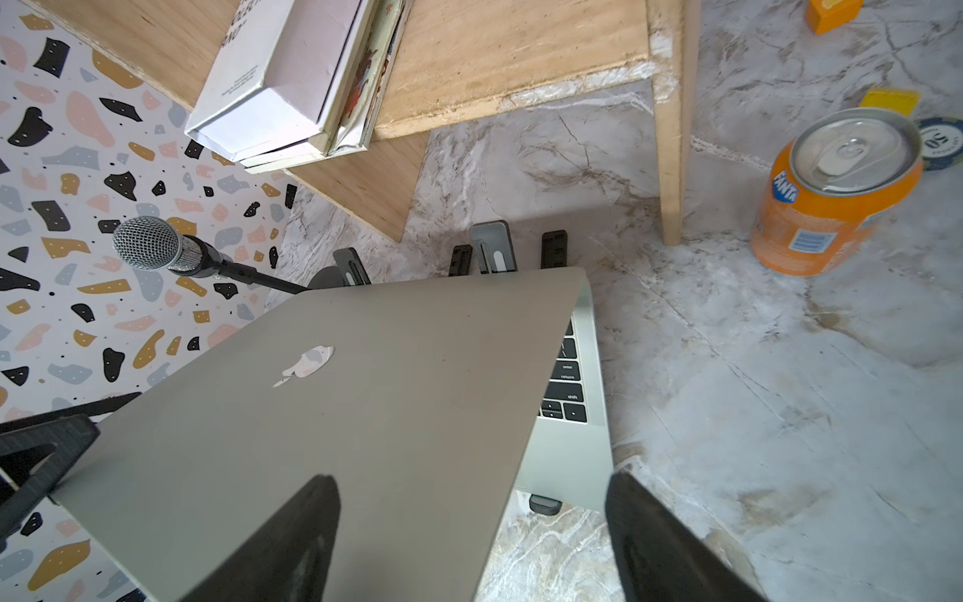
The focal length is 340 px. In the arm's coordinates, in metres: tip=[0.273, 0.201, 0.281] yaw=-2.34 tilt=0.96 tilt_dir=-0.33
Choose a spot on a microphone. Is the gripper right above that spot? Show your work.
Microphone: pixel (149, 242)
Where the gripper would land: (496, 487)
Offset right in the picture: about -0.368 m
Offset up in the picture: about 0.177 m
Picture right, in the arm's axes = (cos(yaw), sin(yaw)) = (cos(-2.34), sin(-2.34)) = (-0.696, -0.718)
Picture up, in the arm's axes = (-sin(yaw), cos(yaw)) = (0.718, -0.696)
Move = offset right * picture right + offset up * picture up = -0.368 * (-0.696, -0.718) + 0.177 * (0.718, -0.696) = (0.383, 0.141) m
New position = tip + move = (0.273, 0.201) + (0.383, 0.141) = (0.656, 0.342) m
Distance to move = sqrt(0.383^2 + 0.141^2) = 0.408 m
Lined up (within 0.02 m)? 0.408 >= 0.02, so no
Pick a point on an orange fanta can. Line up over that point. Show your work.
Orange fanta can: pixel (834, 197)
Where the gripper would land: (496, 487)
Offset right in the picture: about 0.149 m
Offset up in the picture: about 0.140 m
Picture right, in the arm's axes = (cos(yaw), sin(yaw)) = (cos(-2.34), sin(-2.34)) = (-0.696, -0.718)
Picture up, in the arm's axes = (-sin(yaw), cos(yaw)) = (0.718, -0.696)
Move = offset right * picture right + offset up * picture up = 0.149 * (-0.696, -0.718) + 0.140 * (0.718, -0.696) = (-0.003, -0.204) m
New position = tip + move = (0.273, 0.201) + (-0.003, -0.204) = (0.270, -0.003) m
Distance to move = sqrt((-0.003)^2 + (-0.204)^2) = 0.204 m
Lined up already (within 0.02 m)? 0.204 >= 0.02, so no
